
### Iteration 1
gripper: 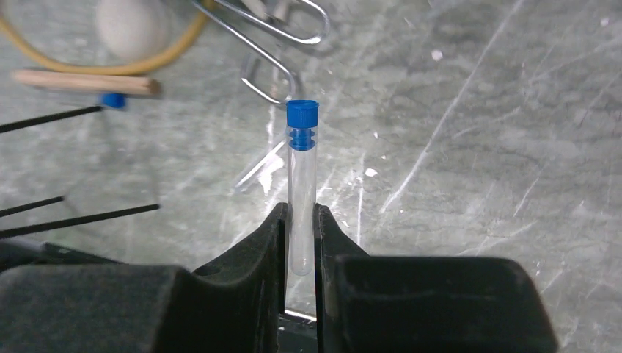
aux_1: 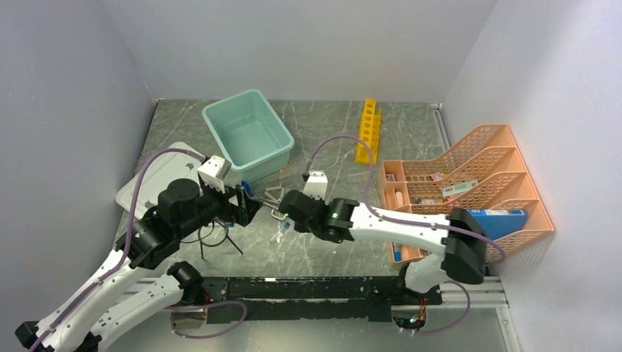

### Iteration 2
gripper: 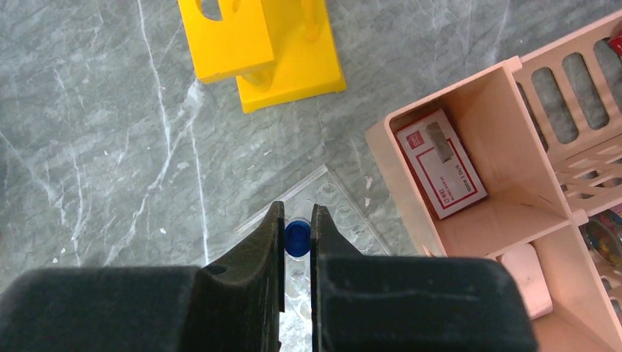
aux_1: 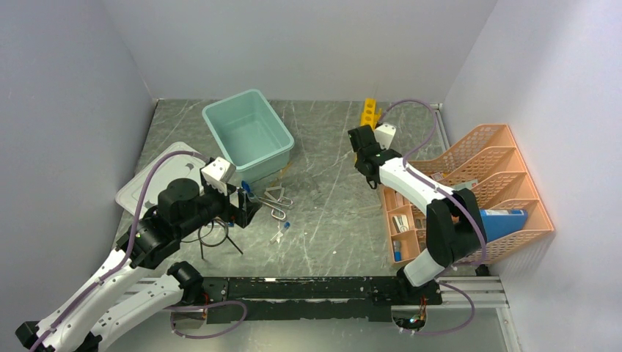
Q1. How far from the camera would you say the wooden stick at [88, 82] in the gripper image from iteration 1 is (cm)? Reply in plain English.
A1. 28.6 centimeters.

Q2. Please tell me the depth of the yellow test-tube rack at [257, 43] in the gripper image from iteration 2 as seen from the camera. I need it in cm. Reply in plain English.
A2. 14.9 centimeters from the camera.


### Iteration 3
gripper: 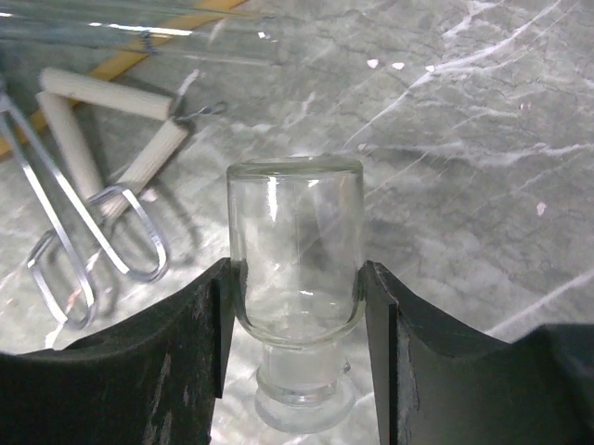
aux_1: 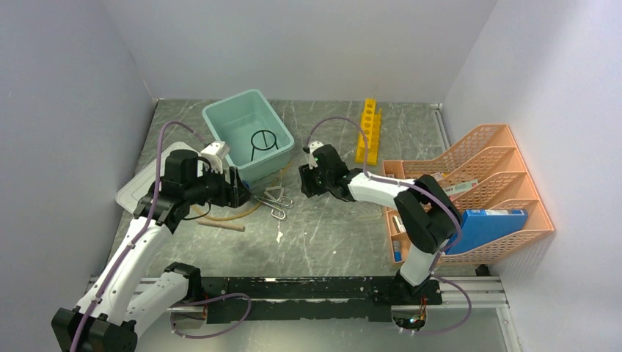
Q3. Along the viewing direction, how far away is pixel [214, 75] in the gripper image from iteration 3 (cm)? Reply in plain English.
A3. Looks like 18.5 centimeters.

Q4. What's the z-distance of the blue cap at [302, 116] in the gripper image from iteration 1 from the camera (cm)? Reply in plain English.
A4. 12.2 centimeters.

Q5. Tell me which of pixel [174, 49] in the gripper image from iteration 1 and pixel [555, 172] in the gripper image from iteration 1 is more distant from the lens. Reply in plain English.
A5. It would be pixel [174, 49] in the gripper image from iteration 1.

